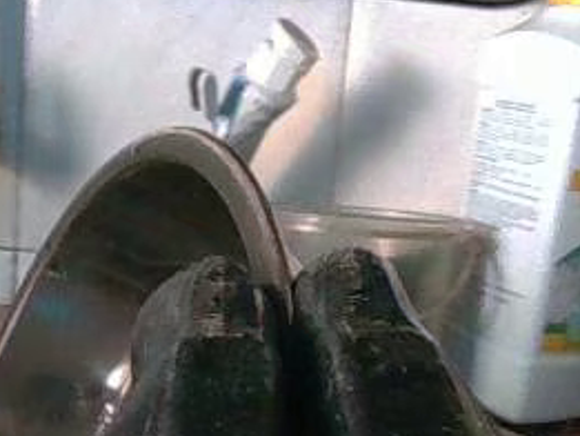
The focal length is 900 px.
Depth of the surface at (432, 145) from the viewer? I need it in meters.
Estimated at 0.526 meters.
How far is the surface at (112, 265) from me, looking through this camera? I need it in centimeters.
The depth is 19.7 centimeters.
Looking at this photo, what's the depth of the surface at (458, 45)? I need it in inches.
20.3 inches.
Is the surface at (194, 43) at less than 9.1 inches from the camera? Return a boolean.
False
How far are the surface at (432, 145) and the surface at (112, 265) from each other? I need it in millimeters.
roughly 354 millimeters
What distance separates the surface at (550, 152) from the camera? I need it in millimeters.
432 millimeters, roughly.
